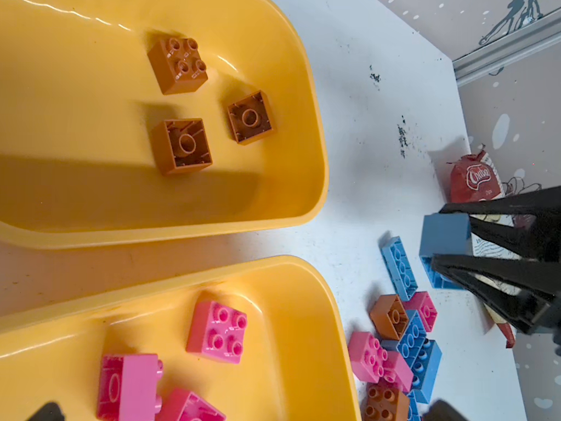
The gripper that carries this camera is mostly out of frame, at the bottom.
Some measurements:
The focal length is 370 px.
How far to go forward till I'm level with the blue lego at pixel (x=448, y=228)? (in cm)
Close to 18.9 centimeters.

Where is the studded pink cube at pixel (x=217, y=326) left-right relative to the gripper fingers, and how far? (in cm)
From here, 1.6 centimeters left.

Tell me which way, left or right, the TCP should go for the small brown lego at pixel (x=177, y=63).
Left for the small brown lego at pixel (x=177, y=63).

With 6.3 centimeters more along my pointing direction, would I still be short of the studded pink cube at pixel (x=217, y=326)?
yes

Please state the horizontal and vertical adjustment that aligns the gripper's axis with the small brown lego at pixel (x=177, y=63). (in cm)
The in-plane displacement from the gripper axis to the small brown lego at pixel (x=177, y=63) amounts to 4.6 centimeters left and 5.5 centimeters up.

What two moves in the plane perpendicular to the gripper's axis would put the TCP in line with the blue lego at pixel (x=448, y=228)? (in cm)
The in-plane displacement from the gripper axis to the blue lego at pixel (x=448, y=228) amounts to 16.1 centimeters right and 5.5 centimeters down.

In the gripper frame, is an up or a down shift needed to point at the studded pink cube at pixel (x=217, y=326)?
To aim directly at the studded pink cube at pixel (x=217, y=326), the end effector must shift, in its own frame, down.

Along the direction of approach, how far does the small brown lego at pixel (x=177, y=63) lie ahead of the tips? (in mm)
The small brown lego at pixel (x=177, y=63) is 216 millimeters ahead.

